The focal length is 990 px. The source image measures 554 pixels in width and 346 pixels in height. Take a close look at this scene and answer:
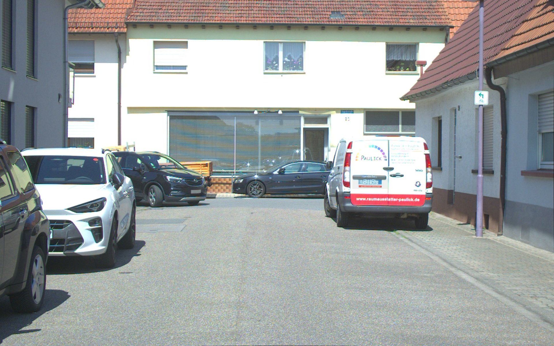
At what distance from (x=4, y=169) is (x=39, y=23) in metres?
14.8

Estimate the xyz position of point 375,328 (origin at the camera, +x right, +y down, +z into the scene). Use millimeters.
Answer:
(883, 1397, 8727)

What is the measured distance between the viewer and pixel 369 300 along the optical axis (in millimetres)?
10432

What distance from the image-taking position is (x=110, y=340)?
26.7 feet

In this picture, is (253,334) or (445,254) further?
(445,254)

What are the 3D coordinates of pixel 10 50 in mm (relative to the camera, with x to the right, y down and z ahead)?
(-5310, -2369, 19834)

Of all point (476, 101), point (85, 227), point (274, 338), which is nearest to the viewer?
point (274, 338)

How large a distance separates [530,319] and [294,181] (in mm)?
26177

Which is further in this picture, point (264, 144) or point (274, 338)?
point (264, 144)

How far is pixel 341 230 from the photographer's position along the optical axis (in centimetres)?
1948

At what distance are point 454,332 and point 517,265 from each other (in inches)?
219

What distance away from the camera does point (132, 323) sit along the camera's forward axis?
8.88 metres

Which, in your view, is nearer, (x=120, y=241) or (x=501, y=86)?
(x=120, y=241)

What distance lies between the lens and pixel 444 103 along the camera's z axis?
84.4ft

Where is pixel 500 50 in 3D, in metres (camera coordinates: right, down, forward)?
(4.51, -2.36, 19.80)

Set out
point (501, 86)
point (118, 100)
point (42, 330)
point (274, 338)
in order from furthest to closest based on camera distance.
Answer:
1. point (118, 100)
2. point (501, 86)
3. point (42, 330)
4. point (274, 338)

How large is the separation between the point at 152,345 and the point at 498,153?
1404cm

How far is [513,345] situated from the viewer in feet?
26.7

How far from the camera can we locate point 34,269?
8.89m

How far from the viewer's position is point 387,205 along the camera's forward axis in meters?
19.4

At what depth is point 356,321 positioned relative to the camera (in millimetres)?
9016

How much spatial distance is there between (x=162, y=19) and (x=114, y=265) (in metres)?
26.3

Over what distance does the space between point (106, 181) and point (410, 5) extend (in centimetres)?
2695
